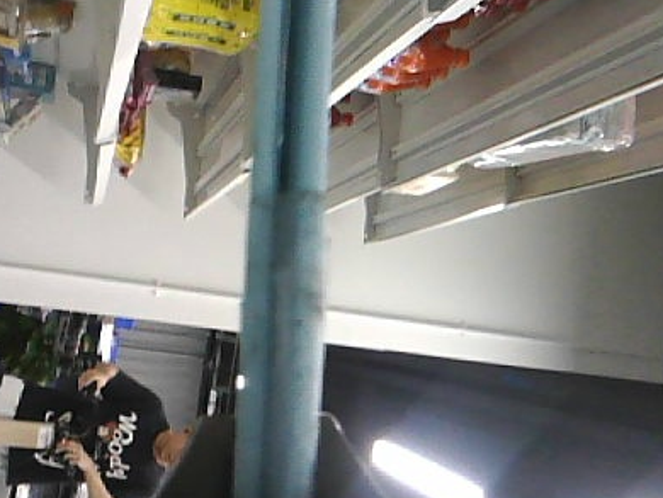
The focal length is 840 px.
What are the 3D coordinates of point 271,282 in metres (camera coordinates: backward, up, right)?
(-0.087, -0.004, -0.006)

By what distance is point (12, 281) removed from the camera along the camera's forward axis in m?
2.512

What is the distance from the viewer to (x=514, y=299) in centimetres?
299.9

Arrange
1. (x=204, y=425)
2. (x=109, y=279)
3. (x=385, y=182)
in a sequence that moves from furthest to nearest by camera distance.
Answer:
(x=109, y=279) > (x=385, y=182) > (x=204, y=425)

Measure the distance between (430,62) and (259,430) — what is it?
1276 millimetres

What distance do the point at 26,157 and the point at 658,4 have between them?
2.011 metres

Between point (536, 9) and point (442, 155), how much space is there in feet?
1.064

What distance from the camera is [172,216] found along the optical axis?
266.6cm

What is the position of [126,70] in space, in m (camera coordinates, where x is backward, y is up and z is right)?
(-1.188, 0.255, -0.292)

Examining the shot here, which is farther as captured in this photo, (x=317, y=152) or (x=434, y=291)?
(x=434, y=291)

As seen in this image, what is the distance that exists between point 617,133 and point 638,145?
0.282 metres

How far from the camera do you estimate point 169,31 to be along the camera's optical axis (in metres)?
1.270

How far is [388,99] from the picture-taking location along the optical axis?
1.790 m

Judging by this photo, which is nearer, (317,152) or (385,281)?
(317,152)

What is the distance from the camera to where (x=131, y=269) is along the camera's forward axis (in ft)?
8.585

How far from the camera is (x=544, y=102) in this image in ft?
4.033

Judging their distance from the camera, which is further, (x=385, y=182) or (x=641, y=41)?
(x=385, y=182)

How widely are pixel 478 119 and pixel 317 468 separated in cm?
135.6

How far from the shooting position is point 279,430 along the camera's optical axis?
0.287ft

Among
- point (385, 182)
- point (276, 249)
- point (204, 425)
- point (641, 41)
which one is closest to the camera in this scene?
point (276, 249)

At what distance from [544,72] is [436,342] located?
177.5 centimetres

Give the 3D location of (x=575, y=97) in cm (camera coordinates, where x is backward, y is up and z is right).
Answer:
(-115.8, 20.2, 32.4)

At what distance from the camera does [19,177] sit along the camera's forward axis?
2.530 meters
